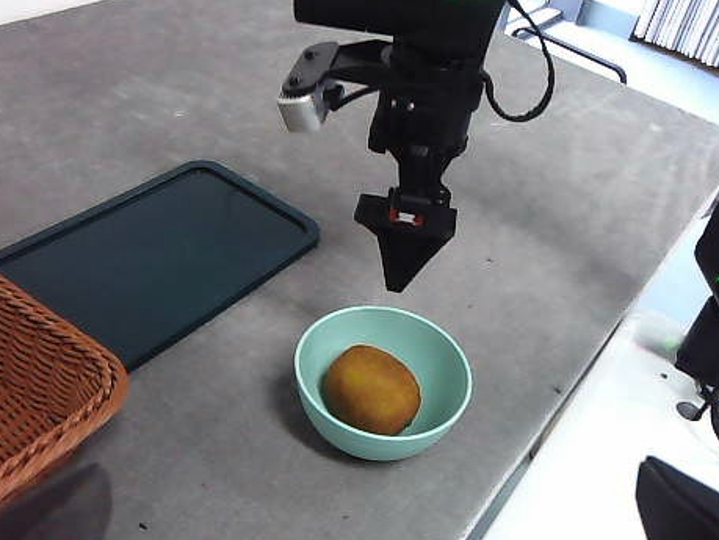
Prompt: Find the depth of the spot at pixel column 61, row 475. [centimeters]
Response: Approx. 43.8 centimetres

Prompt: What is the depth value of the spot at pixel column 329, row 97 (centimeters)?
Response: Approx. 45.7 centimetres

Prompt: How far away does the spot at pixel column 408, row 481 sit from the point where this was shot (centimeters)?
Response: Approx. 47.1 centimetres

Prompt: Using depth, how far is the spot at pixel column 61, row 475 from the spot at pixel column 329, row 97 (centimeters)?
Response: Approx. 28.7 centimetres

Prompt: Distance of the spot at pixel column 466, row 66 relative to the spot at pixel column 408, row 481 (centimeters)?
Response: Approx. 26.9 centimetres

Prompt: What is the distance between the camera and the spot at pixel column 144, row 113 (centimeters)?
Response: Approx. 77.7 centimetres

